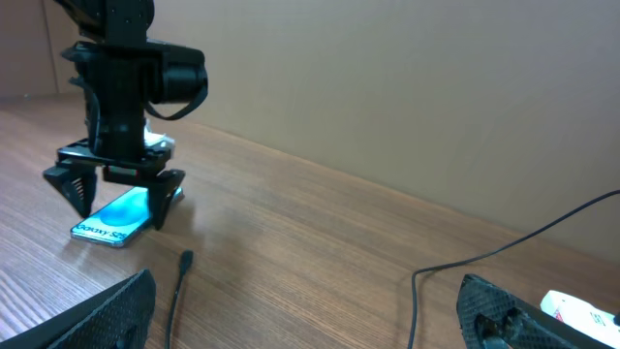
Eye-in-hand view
Relative to the gripper, how far over to the left or right is the phone at (112,226) in centimeters?
=> Maybe 23.7 cm left.
depth from camera for the phone at (112,226)
Report lengths in centimeters.
=> The depth is 37.8 cm.
